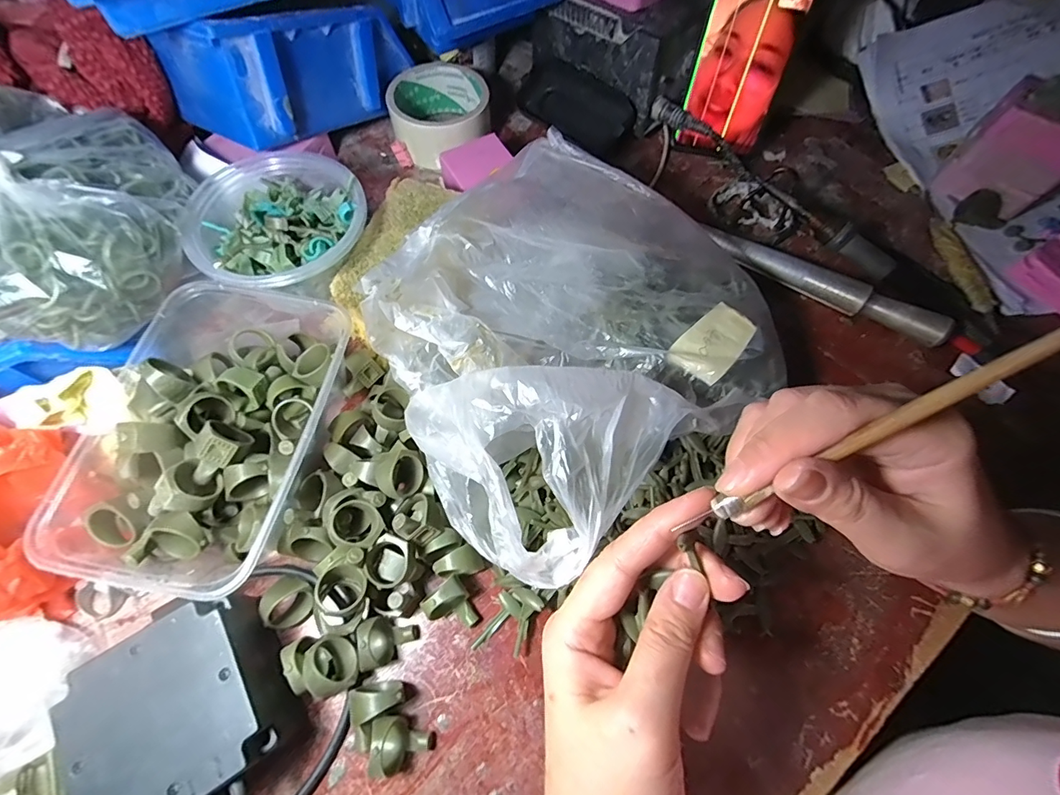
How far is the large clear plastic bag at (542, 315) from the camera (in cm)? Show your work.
Edge pixels: (448, 518), (731, 256)
Actual size ≈ 22.9 cm
Size in the image = √((731 - 448)² + (518 - 256)²) = 386 px
Focal length ≈ 460 px
Distance = focal length × actual size / size in the image = 460 × 22.9 / 386 = 27.3 cm
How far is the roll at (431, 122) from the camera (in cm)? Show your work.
Edge pixels: (437, 61), (437, 170)
Actual size ≈ 9.7 cm
Size in the image = 170 - 61 = 109 px
Distance = focal length × actual size / size in the image = 460 × 9.7 / 109 = 40.9 cm
